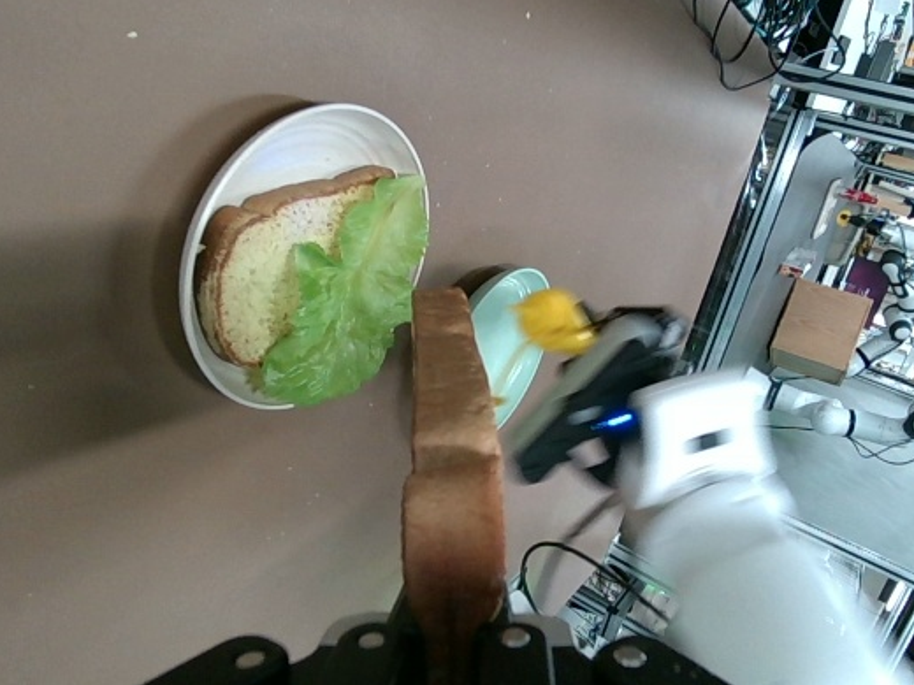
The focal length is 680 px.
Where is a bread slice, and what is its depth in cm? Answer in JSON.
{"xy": [454, 555], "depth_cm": 12.0}
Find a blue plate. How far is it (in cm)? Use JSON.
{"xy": [508, 359], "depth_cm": 76.4}
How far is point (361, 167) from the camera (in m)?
0.457
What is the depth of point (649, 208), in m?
1.024
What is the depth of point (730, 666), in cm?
35.8
